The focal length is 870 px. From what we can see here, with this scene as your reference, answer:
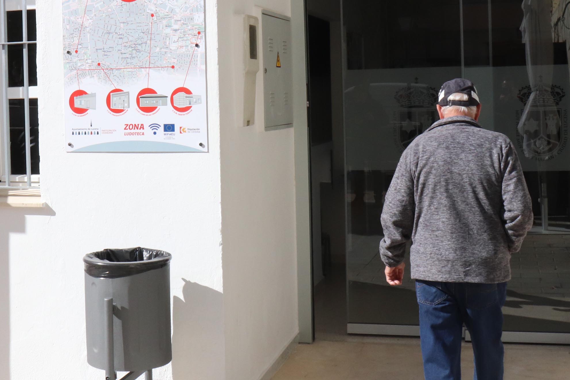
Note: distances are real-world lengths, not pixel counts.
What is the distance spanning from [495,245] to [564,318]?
2.36 m

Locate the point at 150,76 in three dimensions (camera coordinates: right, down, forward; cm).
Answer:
(-71, -60, 450)

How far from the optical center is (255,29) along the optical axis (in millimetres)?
4985

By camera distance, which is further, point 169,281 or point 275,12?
point 275,12

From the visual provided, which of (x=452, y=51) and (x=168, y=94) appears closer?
(x=168, y=94)

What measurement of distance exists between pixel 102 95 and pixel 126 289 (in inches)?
42.6

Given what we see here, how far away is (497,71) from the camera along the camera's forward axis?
598cm

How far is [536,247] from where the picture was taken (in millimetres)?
6053

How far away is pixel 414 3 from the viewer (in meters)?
6.01

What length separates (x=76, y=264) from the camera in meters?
4.75

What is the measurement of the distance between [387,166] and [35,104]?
8.28 feet

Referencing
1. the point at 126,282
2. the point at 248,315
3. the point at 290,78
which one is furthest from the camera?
the point at 290,78

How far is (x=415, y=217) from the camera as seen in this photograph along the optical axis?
4134mm

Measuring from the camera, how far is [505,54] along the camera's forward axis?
234 inches

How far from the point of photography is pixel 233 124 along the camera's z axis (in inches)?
184

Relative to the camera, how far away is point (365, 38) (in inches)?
240

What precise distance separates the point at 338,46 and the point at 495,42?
1.08 metres

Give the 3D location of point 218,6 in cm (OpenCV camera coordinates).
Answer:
(-34, -95, 440)

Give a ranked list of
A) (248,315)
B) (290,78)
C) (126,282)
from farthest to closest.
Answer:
(290,78) > (248,315) > (126,282)

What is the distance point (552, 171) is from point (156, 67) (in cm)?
295

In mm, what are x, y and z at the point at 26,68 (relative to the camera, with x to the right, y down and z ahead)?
(-1515, -711, 4948)

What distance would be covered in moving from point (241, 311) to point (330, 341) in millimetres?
1583

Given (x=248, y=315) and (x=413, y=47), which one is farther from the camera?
(x=413, y=47)
